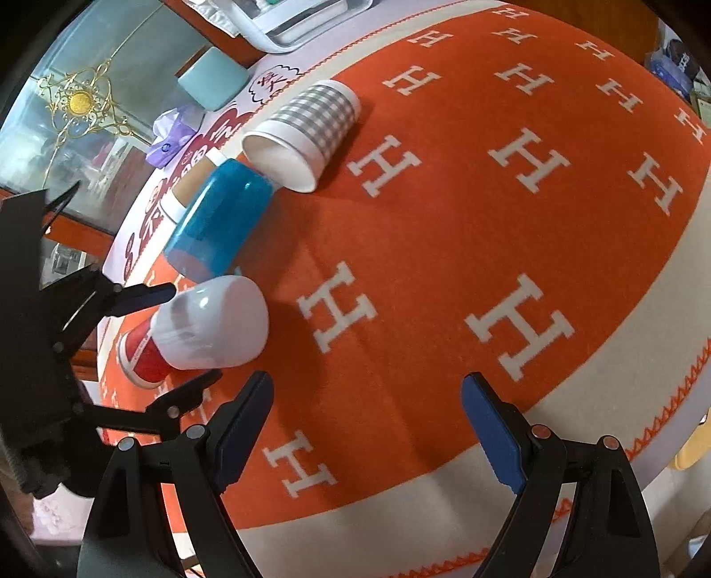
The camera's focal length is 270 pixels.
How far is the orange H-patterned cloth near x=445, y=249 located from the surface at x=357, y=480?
15.7 cm
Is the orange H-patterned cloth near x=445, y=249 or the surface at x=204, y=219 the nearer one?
the orange H-patterned cloth near x=445, y=249
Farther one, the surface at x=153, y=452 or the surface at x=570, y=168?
the surface at x=570, y=168
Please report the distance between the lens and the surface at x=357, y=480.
15.0 cm
